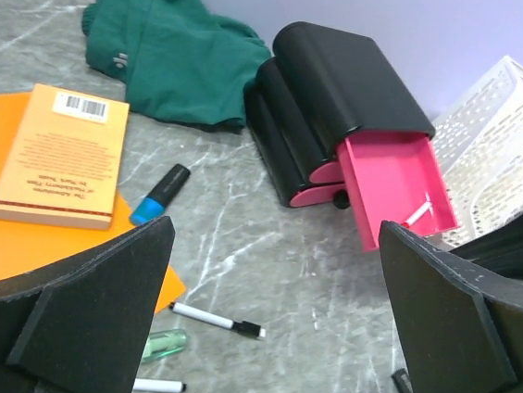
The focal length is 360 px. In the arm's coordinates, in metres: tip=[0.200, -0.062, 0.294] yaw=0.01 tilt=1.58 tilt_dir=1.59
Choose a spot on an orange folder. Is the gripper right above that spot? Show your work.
Orange folder: pixel (26, 247)
Going straight down, the gripper lands at: (137, 369)
Error right in the picture ≈ -0.132 m
Error up in the picture ≈ 0.092 m
Picture right, in the arm's axes = (cos(yaw), sin(yaw)) = (cos(0.01), sin(0.01)) = (1.000, 0.010)
Picture up, in the arm's axes = (-sin(yaw), cos(yaw)) = (-0.010, 1.000)
Move = error right × picture right + error up × picture up = -0.132 × (1.000, 0.010) + 0.092 × (-0.010, 1.000) = (-0.133, 0.091) m
New position = tip + move = (0.200, -0.062) + (-0.133, 0.091) = (0.067, 0.029) m
Distance to move = √((-0.133)² + 0.091²) = 0.161 m
Lined up (within 0.02 m)? 0.161 ≥ 0.02, so no
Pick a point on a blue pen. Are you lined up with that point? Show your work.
Blue pen: pixel (154, 205)
Going straight down, the gripper lands at: (137, 369)
Error right in the picture ≈ -0.030 m, ignoring height (the point only appears right of the landing spot because of the viewpoint)
Error up in the picture ≈ 0.170 m
Picture right, in the arm's axes = (cos(yaw), sin(yaw)) = (cos(0.01), sin(0.01)) = (1.000, 0.010)
Picture up, in the arm's axes = (-sin(yaw), cos(yaw)) = (-0.010, 1.000)
Move = error right × picture right + error up × picture up = -0.030 × (1.000, 0.010) + 0.170 × (-0.010, 1.000) = (-0.032, 0.170) m
New position = tip + move = (0.200, -0.062) + (-0.032, 0.170) = (0.168, 0.108) m
Distance to move = √((-0.032)² + 0.170²) = 0.173 m
Lined up (within 0.02 m)? 0.173 ≥ 0.02, so no
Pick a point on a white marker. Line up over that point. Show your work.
White marker: pixel (244, 327)
Going straight down, the gripper lands at: (137, 369)
Error right in the picture ≈ 0.100 m
Error up in the picture ≈ 0.053 m
Picture right, in the arm's axes = (cos(yaw), sin(yaw)) = (cos(0.01), sin(0.01)) = (1.000, 0.010)
Picture up, in the arm's axes = (-sin(yaw), cos(yaw)) = (-0.010, 1.000)
Move = error right × picture right + error up × picture up = 0.100 × (1.000, 0.010) + 0.053 × (-0.010, 1.000) = (0.099, 0.054) m
New position = tip + move = (0.200, -0.062) + (0.099, 0.054) = (0.299, -0.008) m
Distance to move = √(0.099² + 0.054²) = 0.113 m
Already lined up (within 0.02 m)? 0.113 ≥ 0.02, so no
